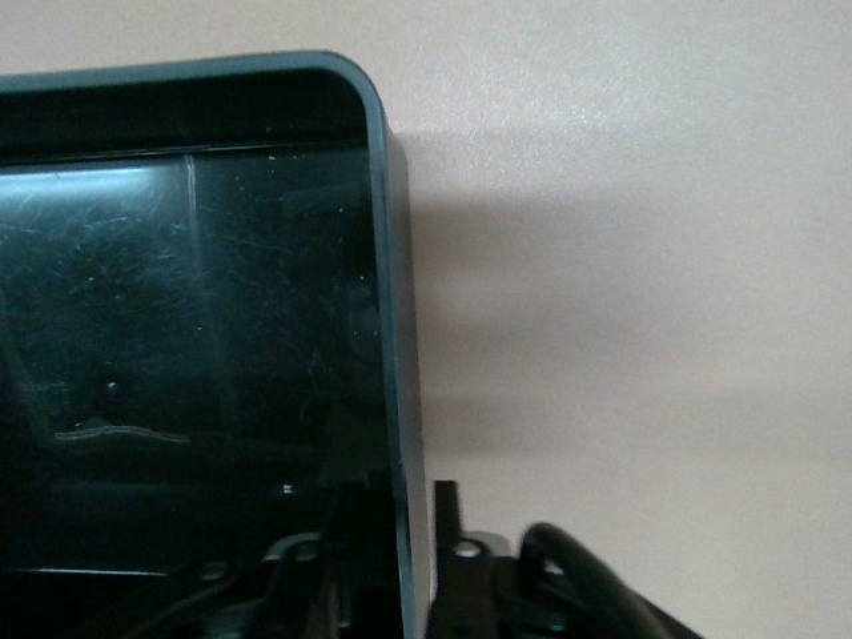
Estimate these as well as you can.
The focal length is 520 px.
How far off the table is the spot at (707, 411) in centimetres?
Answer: 0.0 centimeters.
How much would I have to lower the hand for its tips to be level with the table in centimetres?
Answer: 8.1 centimeters.
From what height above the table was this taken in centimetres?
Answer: 22.1 centimeters.
